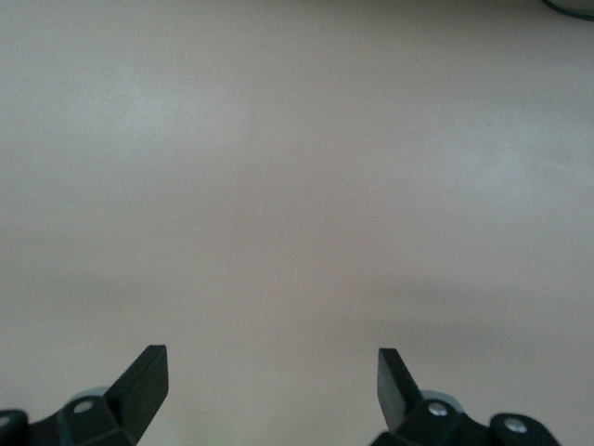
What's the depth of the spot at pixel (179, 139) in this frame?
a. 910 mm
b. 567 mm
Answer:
b
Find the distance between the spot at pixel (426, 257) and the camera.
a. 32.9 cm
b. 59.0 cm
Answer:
b
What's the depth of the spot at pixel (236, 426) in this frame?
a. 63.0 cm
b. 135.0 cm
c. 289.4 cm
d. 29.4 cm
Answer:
a
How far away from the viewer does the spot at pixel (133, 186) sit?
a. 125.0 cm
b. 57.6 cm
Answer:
b
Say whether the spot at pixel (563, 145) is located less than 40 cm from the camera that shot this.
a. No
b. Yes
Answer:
a
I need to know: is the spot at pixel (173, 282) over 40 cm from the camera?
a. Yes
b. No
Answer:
a
